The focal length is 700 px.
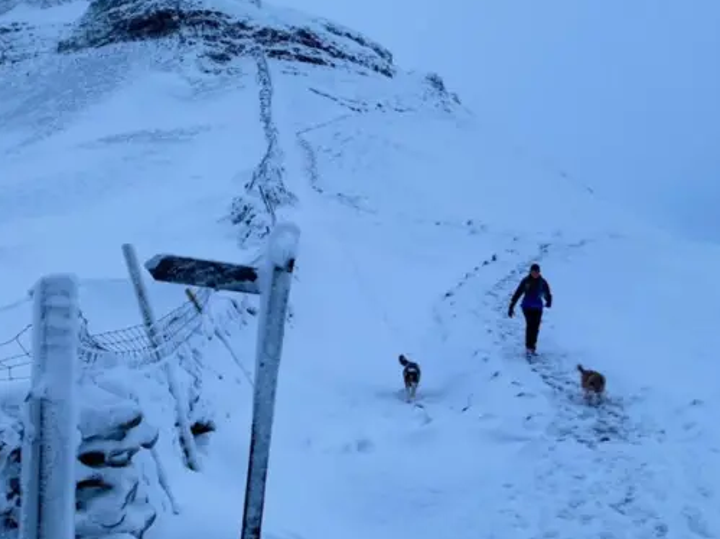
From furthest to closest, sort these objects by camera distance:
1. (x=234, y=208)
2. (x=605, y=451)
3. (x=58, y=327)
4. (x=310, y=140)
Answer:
(x=310, y=140), (x=234, y=208), (x=605, y=451), (x=58, y=327)

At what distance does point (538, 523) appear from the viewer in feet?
20.7

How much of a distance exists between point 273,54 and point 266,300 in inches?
1873

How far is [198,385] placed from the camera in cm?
763

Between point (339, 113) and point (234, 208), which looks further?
point (339, 113)

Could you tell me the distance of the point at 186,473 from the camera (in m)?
5.98

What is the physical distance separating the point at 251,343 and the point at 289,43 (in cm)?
4504

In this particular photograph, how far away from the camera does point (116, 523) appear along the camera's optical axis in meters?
3.69

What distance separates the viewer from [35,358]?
2.94 meters

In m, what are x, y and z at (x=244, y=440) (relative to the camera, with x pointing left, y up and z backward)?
(1.23, -1.82, -7.52)

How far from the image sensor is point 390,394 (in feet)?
31.8

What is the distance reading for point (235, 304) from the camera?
10.5m

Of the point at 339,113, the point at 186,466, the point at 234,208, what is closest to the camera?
the point at 186,466

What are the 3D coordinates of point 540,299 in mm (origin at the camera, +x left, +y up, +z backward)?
(-2777, -454, -10756)

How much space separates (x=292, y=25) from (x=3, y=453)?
5660 centimetres

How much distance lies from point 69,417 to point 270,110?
1382 inches

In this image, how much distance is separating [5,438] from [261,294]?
156 centimetres

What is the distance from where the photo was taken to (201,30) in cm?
4986

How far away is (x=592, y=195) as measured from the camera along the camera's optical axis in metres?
35.5

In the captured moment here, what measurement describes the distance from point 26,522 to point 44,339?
766mm

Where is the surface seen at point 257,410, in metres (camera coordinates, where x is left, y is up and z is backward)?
(0.61, -0.84, -4.23)

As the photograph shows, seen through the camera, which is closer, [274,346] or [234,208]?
[274,346]

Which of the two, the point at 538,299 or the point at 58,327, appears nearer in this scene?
the point at 58,327
